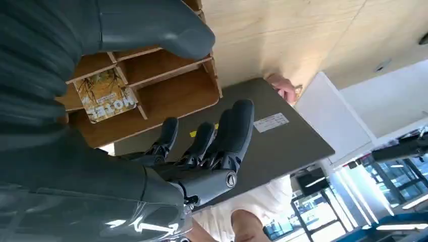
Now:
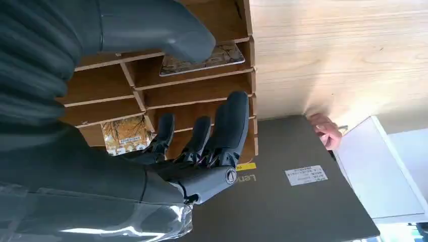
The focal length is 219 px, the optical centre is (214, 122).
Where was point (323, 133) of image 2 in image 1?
[279, 89]
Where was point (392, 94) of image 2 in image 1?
[329, 47]
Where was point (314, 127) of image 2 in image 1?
[272, 85]
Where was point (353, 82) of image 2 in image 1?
[294, 38]
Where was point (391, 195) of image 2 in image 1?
[346, 135]
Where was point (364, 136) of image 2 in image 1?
[316, 92]
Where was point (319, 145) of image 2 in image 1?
[278, 97]
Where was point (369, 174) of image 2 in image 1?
[326, 123]
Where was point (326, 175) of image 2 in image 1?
[287, 119]
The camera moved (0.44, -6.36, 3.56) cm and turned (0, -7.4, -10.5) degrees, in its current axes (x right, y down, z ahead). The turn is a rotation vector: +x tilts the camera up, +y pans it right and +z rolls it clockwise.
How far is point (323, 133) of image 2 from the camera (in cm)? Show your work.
In image 1: (279, 89)
Lens distortion: small
Corrected for the turn = (279, 89) rotated by (0, 7.4, 10.5) degrees = (316, 103)
Disparity in y = 103 - 133 = -30 px
Pixels from centre = 103 - 122 = -19 px
Depth = (focal length * move down - pixels from centre * move ahead) / disparity = (219 * (-6.36) - (-19) * 3.56) / (-30) = (-1392.84 - (-67.64)) / (-30) = -1325.2 / (-30) = 44.2 cm
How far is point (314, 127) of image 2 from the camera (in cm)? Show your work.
In image 1: (272, 85)
Lens distortion: small
Corrected for the turn = (272, 85) rotated by (0, 7.4, 10.5) degrees = (310, 98)
Disparity in y = 98 - 127 = -29 px
Pixels from centre = 98 - 122 = -24 px
Depth = (focal length * move down - pixels from centre * move ahead) / disparity = (219 * (-6.36) - (-24) * 3.56) / (-29) = (-1392.84 - (-85.44)) / (-29) = -1307.4 / (-29) = 45.1 cm
